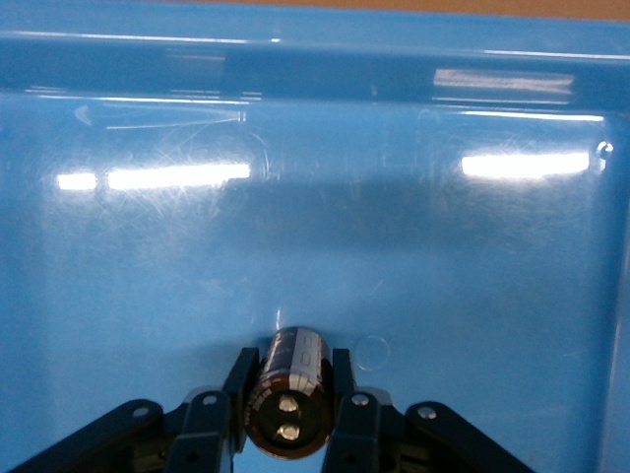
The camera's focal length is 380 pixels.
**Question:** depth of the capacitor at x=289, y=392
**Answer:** 12.5 centimeters

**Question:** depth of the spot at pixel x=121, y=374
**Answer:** 16.8 centimeters

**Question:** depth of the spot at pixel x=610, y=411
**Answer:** 18.0 centimeters

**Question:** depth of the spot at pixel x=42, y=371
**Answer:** 16.5 centimeters

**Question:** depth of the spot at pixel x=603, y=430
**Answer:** 18.2 centimeters

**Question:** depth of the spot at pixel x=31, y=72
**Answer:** 14.1 centimeters

